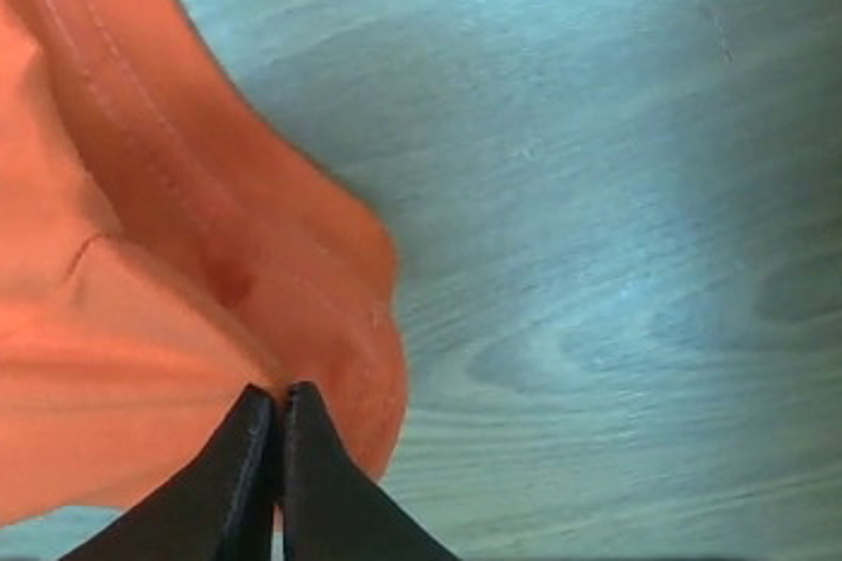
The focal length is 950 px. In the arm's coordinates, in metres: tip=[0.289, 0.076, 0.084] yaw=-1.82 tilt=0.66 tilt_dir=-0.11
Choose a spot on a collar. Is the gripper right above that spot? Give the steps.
Collar: pixel (313, 312)
Spot straight below the gripper: (321, 307)
Offset right in the picture ≈ -0.002 m
Offset up in the picture ≈ -0.001 m
Picture right, in the arm's axes = (cos(yaw), sin(yaw)) = (cos(-1.82), sin(-1.82)) = (-0.247, -0.969)
Picture up, in the arm's axes = (-sin(yaw), cos(yaw)) = (0.969, -0.247)
Move = offset right * picture right + offset up * picture up = -0.002 * (-0.247, -0.969) + (-0.001) * (0.969, -0.247) = (0.000, 0.002) m
New position = tip + move = (0.289, 0.076) + (0.000, 0.002) = (0.289, 0.078) m
Length of the move = sqrt(0.000^2 + 0.002^2) = 0.002 m
Lined up (within 0.02 m)? 0.002 < 0.02, so yes
